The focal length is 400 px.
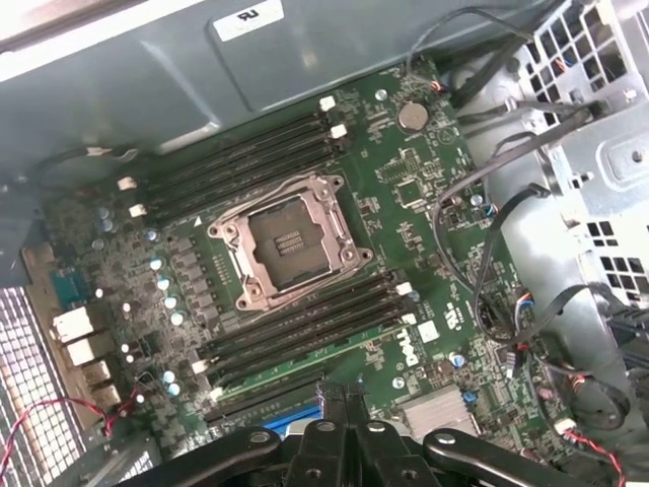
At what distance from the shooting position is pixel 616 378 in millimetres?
290

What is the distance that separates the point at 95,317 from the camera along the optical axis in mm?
267

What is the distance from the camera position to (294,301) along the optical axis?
0.285 metres

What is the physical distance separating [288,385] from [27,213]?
20.0 cm

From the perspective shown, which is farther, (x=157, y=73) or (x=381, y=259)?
(x=381, y=259)

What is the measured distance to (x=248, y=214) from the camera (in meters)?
0.281

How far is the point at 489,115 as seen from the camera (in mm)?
301

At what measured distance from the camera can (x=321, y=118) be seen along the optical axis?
28.1 cm

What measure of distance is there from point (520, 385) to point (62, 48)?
0.324 m

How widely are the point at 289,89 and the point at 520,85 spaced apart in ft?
0.589

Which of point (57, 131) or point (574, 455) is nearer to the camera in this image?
point (57, 131)

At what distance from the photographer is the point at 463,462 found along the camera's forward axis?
84mm

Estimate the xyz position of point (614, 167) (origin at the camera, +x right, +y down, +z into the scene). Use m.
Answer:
(0.150, -0.041, 0.204)

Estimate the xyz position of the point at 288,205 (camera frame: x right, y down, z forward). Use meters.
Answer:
(-0.025, -0.030, 0.284)

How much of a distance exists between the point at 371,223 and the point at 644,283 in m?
0.184

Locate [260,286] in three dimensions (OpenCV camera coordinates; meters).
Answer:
(-0.045, 0.027, 0.281)

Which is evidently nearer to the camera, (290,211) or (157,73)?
(157,73)

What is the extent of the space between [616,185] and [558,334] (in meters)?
0.138

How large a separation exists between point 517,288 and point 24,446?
31.5cm

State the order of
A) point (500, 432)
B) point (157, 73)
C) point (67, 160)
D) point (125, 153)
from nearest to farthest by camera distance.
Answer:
point (157, 73)
point (67, 160)
point (125, 153)
point (500, 432)

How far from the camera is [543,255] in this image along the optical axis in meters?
0.303

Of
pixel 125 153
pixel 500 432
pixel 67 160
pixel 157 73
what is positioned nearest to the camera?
pixel 157 73

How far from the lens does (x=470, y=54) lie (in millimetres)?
301
